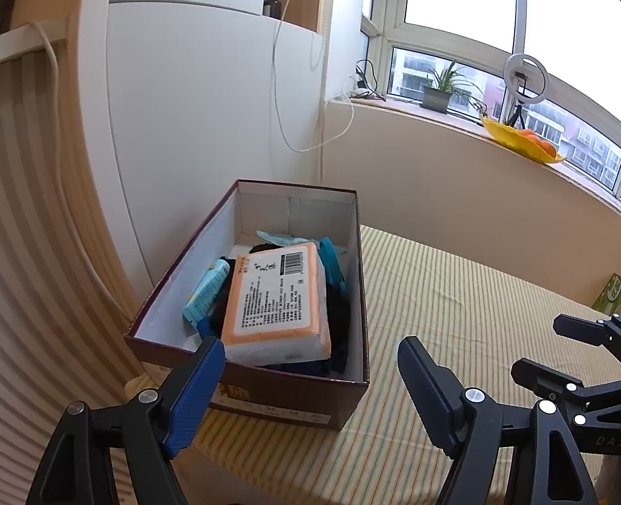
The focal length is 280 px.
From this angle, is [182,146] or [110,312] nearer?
[182,146]

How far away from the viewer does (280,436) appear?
212 mm

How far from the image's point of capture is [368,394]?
0.832 ft

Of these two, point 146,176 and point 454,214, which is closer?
point 146,176

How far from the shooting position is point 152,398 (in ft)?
0.212

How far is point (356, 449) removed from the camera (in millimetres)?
205

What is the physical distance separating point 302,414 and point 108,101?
370mm

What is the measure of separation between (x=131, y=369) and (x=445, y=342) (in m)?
0.624

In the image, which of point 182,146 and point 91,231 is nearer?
point 91,231

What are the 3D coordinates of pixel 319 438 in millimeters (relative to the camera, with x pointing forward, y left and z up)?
(212, -8, -169)

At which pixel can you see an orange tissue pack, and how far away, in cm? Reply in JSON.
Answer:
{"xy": [279, 300], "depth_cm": 21.9}

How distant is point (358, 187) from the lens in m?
0.796

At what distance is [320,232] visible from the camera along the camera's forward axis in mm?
443

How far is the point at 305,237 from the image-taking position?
454 millimetres

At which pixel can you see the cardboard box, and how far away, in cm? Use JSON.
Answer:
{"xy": [271, 398], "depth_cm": 18.9}

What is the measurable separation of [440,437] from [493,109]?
148.4 centimetres

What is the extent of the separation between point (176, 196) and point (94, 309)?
0.263m

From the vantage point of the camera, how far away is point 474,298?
15.05 inches

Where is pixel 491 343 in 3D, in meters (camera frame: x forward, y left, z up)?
(0.310, -0.252, -0.122)
